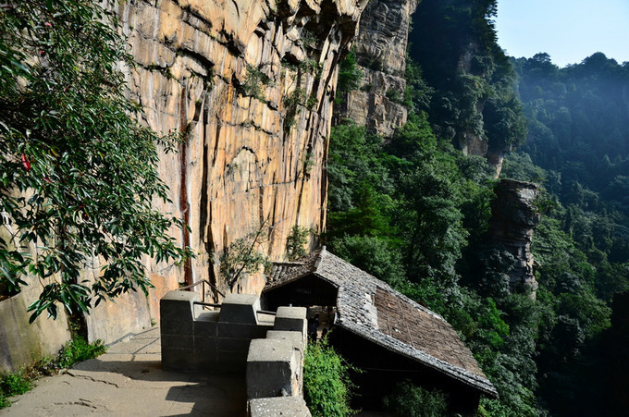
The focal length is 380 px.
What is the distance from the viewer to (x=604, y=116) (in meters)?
73.7

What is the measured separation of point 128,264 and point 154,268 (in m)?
4.87

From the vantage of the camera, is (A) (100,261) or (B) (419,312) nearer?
(A) (100,261)

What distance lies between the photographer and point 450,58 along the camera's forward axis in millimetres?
49188

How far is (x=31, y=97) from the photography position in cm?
349

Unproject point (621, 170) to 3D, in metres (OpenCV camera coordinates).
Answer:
(50.32, -6.22, 61.72)

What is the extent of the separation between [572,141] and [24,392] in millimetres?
85840

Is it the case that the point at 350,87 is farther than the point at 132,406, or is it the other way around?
the point at 350,87

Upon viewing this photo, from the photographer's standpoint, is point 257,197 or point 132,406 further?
point 257,197

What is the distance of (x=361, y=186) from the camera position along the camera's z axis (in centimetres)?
2961

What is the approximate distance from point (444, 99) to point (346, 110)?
1635 cm

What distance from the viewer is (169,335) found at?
18.5ft

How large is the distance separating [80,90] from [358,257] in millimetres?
17980

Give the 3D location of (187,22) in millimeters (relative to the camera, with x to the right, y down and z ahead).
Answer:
(-3120, -4561, 9227)

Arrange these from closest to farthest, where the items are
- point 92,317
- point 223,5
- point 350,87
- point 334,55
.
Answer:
point 92,317 < point 223,5 < point 334,55 < point 350,87

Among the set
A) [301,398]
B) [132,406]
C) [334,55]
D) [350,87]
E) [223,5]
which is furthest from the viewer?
[350,87]

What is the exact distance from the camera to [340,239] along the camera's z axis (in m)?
23.5

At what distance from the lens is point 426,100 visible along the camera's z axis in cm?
4628

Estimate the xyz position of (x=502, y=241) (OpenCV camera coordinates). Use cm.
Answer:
(1647, 291, 3291)

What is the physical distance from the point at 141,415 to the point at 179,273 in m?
5.03

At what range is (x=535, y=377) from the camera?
26.0 metres

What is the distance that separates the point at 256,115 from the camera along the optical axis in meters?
14.0

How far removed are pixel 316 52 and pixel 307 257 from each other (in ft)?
33.2
